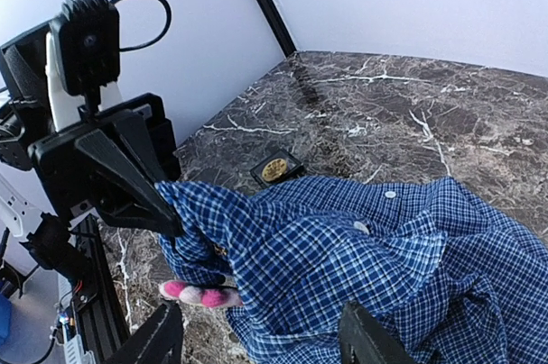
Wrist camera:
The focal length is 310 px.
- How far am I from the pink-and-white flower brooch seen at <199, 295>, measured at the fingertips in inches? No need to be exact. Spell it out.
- Four inches.
